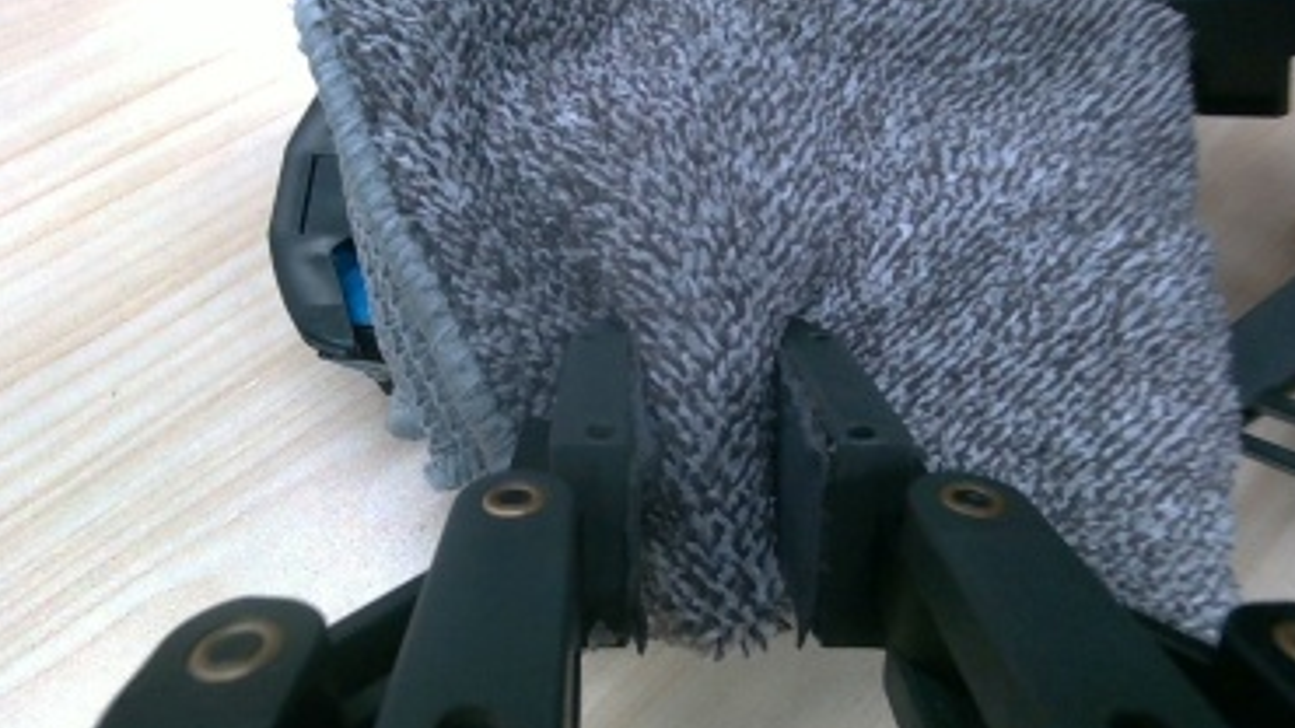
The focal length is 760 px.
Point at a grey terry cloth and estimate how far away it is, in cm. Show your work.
Position in the image: (684, 138)
Edges: (377, 302), (1210, 278)
Size in the image = √((1210 - 377)² + (302 - 278)²) = 833 px
Actual size ≈ 11.0 cm
Depth = focal length × actual size / size in the image = 760 × 11.0 / 833 = 10.0 cm
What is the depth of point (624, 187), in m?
0.10
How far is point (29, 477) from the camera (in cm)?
14.7
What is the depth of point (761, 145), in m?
0.10
